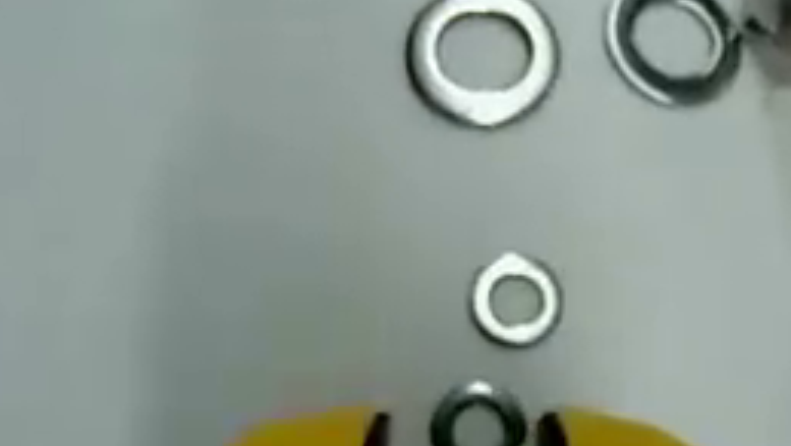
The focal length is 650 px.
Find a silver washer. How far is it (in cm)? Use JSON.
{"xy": [474, 105], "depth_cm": 14.4}
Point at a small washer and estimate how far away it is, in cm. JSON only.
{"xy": [474, 395], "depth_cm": 12.3}
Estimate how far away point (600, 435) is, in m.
0.09
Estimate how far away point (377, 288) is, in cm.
13.1
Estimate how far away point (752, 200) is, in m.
0.14
